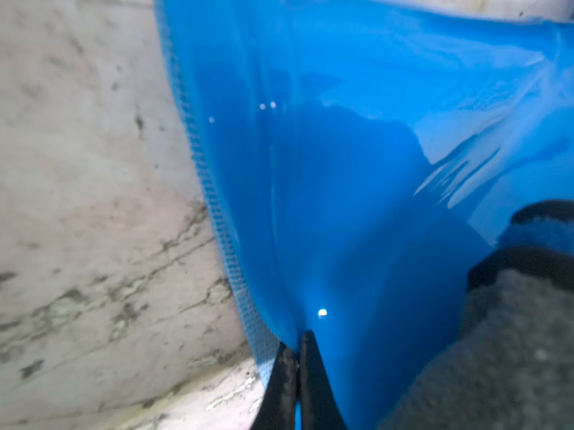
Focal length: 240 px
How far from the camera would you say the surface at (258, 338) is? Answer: 9.1 centimetres
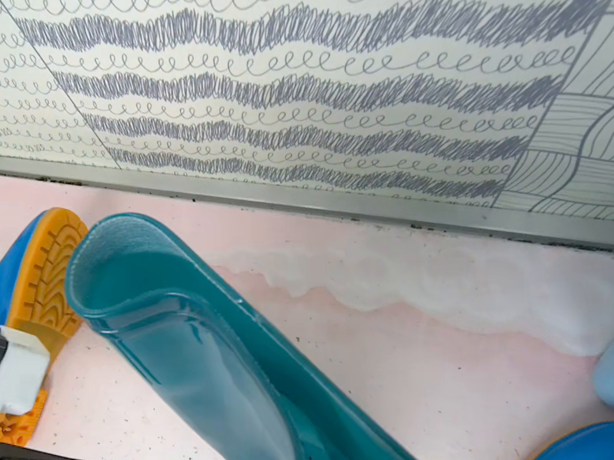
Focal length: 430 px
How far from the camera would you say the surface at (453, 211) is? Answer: 44.0 centimetres
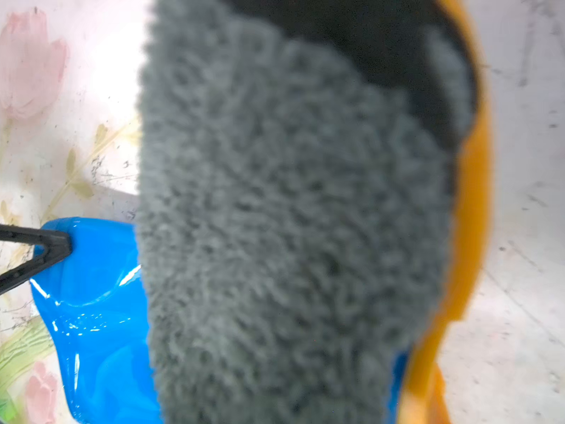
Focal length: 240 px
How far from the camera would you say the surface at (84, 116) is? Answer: 21.0 centimetres
